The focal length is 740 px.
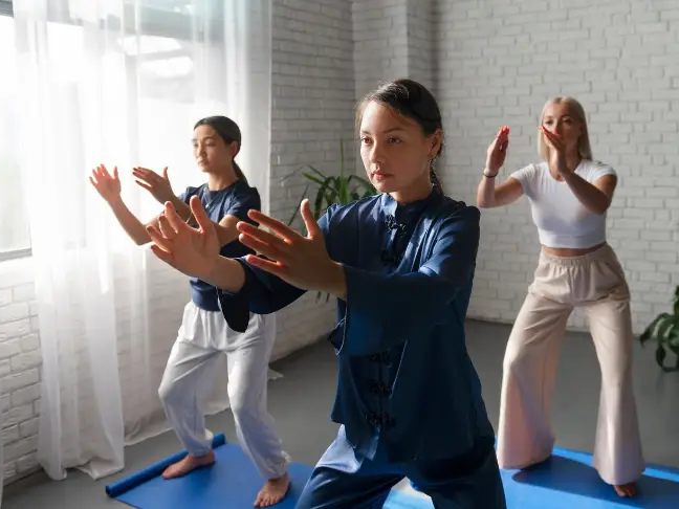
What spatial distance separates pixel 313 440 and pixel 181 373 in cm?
91

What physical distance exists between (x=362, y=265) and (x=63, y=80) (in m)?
2.18

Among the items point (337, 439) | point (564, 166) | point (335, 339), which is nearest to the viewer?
point (335, 339)

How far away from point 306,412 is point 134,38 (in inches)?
87.5

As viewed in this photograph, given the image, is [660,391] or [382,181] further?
[660,391]

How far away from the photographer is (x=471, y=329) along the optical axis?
19.4 feet

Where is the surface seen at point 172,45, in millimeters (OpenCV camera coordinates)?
(-920, -1151, 4033)

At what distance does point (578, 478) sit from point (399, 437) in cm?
191

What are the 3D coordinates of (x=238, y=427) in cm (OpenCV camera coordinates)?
(-43, 73, 310)

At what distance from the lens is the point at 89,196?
352 centimetres

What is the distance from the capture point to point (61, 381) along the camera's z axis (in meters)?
3.42

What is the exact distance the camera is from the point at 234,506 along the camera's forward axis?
10.1ft

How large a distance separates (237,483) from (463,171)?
3592 mm

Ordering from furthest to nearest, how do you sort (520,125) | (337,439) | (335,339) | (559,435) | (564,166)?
(520,125) → (559,435) → (564,166) → (337,439) → (335,339)

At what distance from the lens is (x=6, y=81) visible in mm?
3166

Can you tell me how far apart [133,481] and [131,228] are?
3.81 ft

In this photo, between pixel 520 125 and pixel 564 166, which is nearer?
pixel 564 166

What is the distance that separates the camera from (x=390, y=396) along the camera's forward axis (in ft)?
5.68

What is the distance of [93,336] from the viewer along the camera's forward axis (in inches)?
138

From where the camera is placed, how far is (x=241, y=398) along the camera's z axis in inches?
120

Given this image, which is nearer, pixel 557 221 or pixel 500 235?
pixel 557 221

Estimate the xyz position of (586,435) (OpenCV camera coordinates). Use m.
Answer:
(1.27, 0.93, 3.82)

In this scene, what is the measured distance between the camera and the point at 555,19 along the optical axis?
5.59 metres
